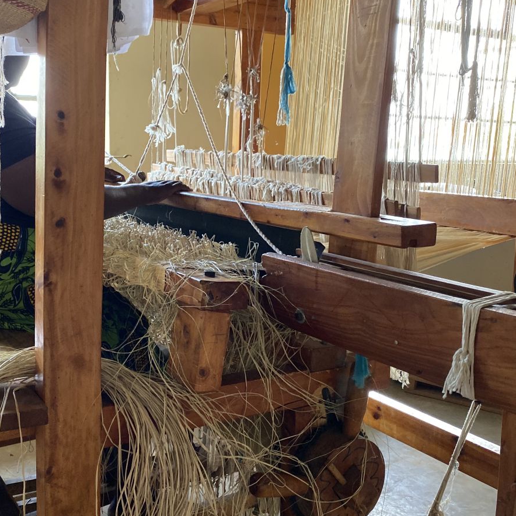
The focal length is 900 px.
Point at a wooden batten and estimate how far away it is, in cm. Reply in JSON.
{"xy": [316, 219], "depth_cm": 211.2}
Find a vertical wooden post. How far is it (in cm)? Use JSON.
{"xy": [72, 250], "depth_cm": 182.2}
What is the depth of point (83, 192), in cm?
181.7
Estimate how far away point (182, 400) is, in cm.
198.1
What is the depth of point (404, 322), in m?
1.832
